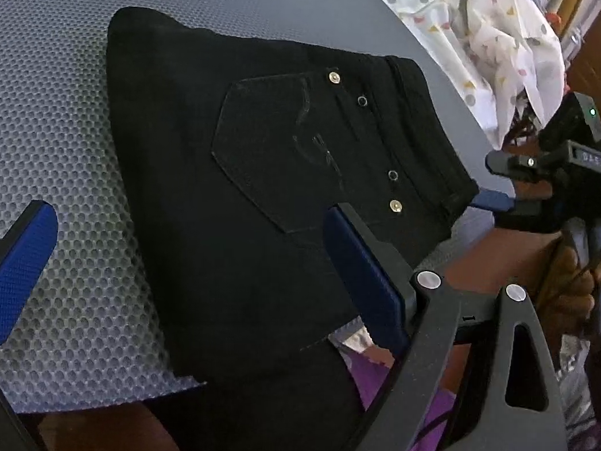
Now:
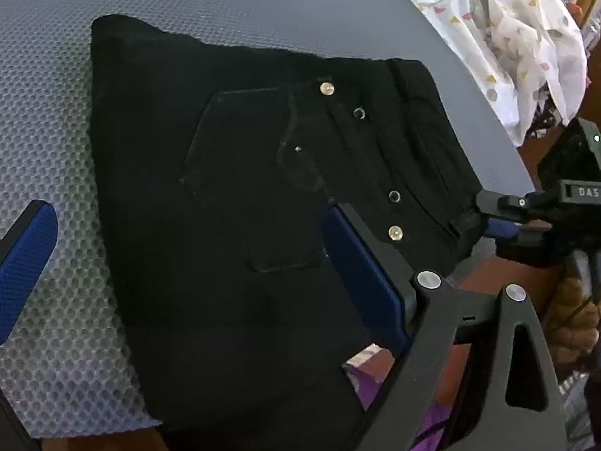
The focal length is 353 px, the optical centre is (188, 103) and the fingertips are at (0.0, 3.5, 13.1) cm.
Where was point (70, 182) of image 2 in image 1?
[83, 168]
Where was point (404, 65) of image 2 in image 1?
[400, 62]
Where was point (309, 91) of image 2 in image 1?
[319, 79]
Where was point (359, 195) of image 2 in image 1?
[363, 175]
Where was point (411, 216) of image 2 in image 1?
[407, 196]
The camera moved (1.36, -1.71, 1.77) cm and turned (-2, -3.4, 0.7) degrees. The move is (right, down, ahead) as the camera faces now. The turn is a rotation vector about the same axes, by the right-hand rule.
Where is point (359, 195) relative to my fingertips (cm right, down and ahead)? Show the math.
Same point in image 1: (363, 175)
Lens distortion: too large to triangulate
Depth by eye: about 20.2 cm
Right of the camera: about 11.0 cm
Down from the camera: about 5.8 cm
From the fingertips = (right, down, depth) - fingertips = (11.0, 5.8, 20.2) - (0.0, 3.5, 13.1) = (11.0, 2.3, 7.1) cm
Would the fingertips close on that exact spot? no
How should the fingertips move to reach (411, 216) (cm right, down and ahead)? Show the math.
Same point in image 1: (407, 196)
Lens distortion: too large to triangulate
Depth by eye: about 20.5 cm
Right of the camera: about 15.9 cm
Down from the camera: about 8.0 cm
From the fingertips = (right, down, depth) - fingertips = (15.9, 8.0, 20.5) - (0.0, 3.5, 13.1) = (15.9, 4.5, 7.4) cm
Would the fingertips close on that exact spot? no
